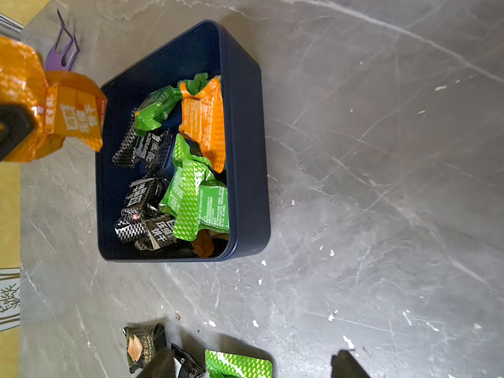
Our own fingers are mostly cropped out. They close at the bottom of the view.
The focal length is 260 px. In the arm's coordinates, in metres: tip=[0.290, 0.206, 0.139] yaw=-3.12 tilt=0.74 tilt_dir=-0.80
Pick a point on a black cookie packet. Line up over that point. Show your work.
Black cookie packet: pixel (146, 338)
Where the gripper would land: (334, 292)
Error right in the image: about -0.212 m
Error up in the image: about -0.072 m
Image right, in the arm's axes = (cos(yaw), sin(yaw)) = (cos(-3.12), sin(-3.12)) = (-1.000, -0.022)
Image up, in the arm's axes = (-sin(yaw), cos(yaw)) = (0.022, -1.000)
Move = error right * image right + error up * image up = -0.212 * (-1.000, -0.022) + (-0.072) * (0.022, -1.000) = (0.210, 0.077) m
New position = tip + move = (0.290, 0.206) + (0.210, 0.077) = (0.500, 0.283) m
Distance to move = sqrt(0.210^2 + 0.077^2) = 0.224 m
Lined up before the move (within 0.02 m)? 0.224 >= 0.02, so no
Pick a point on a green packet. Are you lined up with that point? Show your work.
Green packet: pixel (239, 375)
Where the gripper would land: (334, 292)
Error right in the image: about -0.084 m
Error up in the image: about -0.079 m
Image right, in the arm's axes = (cos(yaw), sin(yaw)) = (cos(-3.12), sin(-3.12)) = (-1.000, -0.022)
Image up, in the arm's axes = (-sin(yaw), cos(yaw)) = (0.022, -1.000)
Move = error right * image right + error up * image up = -0.084 * (-1.000, -0.022) + (-0.079) * (0.022, -1.000) = (0.082, 0.081) m
New position = tip + move = (0.290, 0.206) + (0.082, 0.081) = (0.372, 0.287) m
Distance to move = sqrt(0.082^2 + 0.081^2) = 0.115 m
Lined up (within 0.02 m)? 0.115 >= 0.02, so no
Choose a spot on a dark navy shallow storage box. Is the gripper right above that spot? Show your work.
Dark navy shallow storage box: pixel (204, 51)
Where the gripper would land: (334, 292)
Error right in the image: about -0.107 m
Error up in the image: about 0.203 m
Image right, in the arm's axes = (cos(yaw), sin(yaw)) = (cos(-3.12), sin(-3.12)) = (-1.000, -0.022)
Image up, in the arm's axes = (-sin(yaw), cos(yaw)) = (0.022, -1.000)
Move = error right * image right + error up * image up = -0.107 * (-1.000, -0.022) + 0.203 * (0.022, -1.000) = (0.111, -0.201) m
New position = tip + move = (0.290, 0.206) + (0.111, -0.201) = (0.401, 0.005) m
Distance to move = sqrt(0.111^2 + (-0.201)^2) = 0.230 m
Lined up (within 0.02 m)? 0.230 >= 0.02, so no
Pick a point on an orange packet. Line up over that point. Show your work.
Orange packet: pixel (65, 100)
Where the gripper would land: (334, 292)
Error right in the image: about -0.148 m
Error up in the image: about 0.130 m
Image right, in the arm's axes = (cos(yaw), sin(yaw)) = (cos(-3.12), sin(-3.12)) = (-1.000, -0.022)
Image up, in the arm's axes = (-sin(yaw), cos(yaw)) = (0.022, -1.000)
Move = error right * image right + error up * image up = -0.148 * (-1.000, -0.022) + 0.130 * (0.022, -1.000) = (0.151, -0.127) m
New position = tip + move = (0.290, 0.206) + (0.151, -0.127) = (0.441, 0.079) m
Distance to move = sqrt(0.151^2 + (-0.127)^2) = 0.197 m
Lined up before the move (within 0.02 m)? 0.197 >= 0.02, so no
